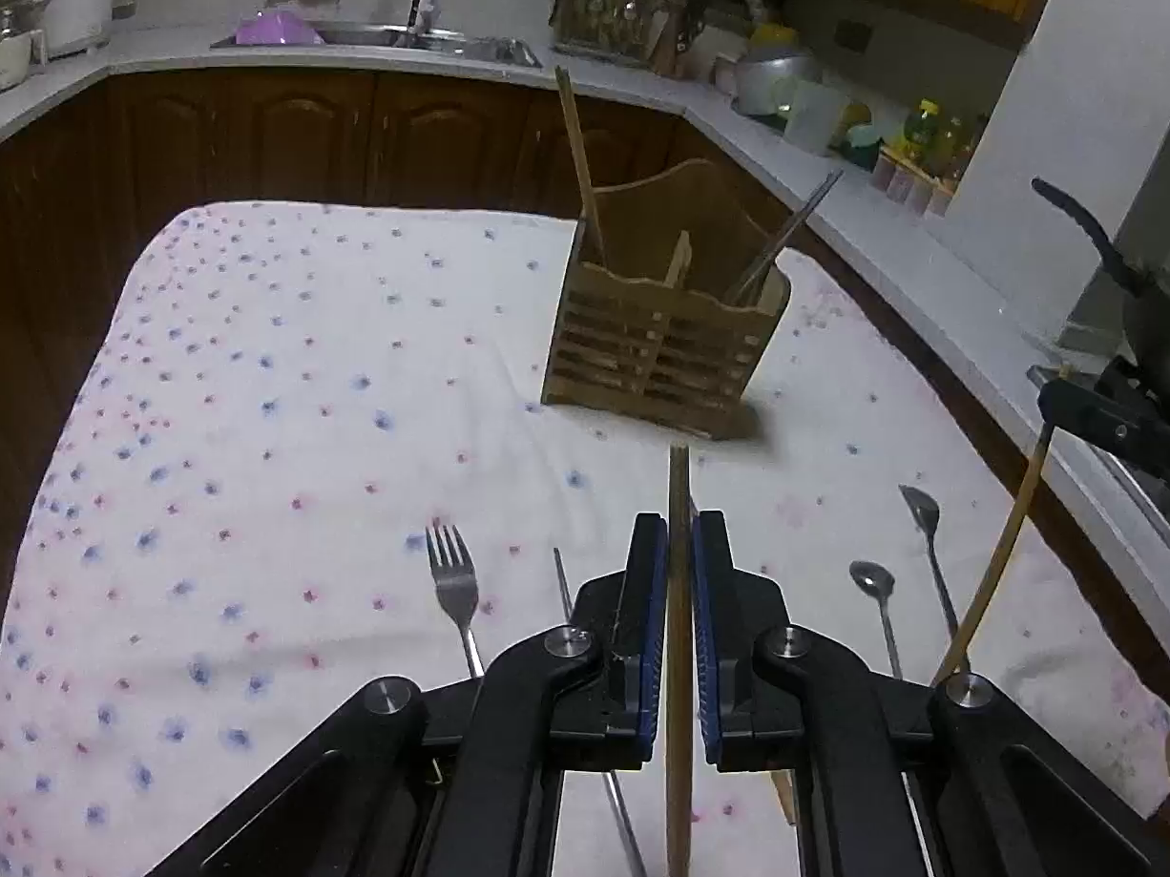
the metal utensil located at (613, 785) is the destination; in depth from the camera, the wooden slatted utensil holder located at (644, 333) goes closer
the depth move for the spoon located at (872, 578) to reach the metal utensil located at (613, 785), relative to the camera, is closer
If the robot picked up the wooden slatted utensil holder located at (644, 333), it would carry it to the spoon located at (872, 578) by moving it to the right in the frame.
Along the image's vertical axis, the metal utensil located at (613, 785) is displaced from the wooden slatted utensil holder located at (644, 333) in this direction: down.
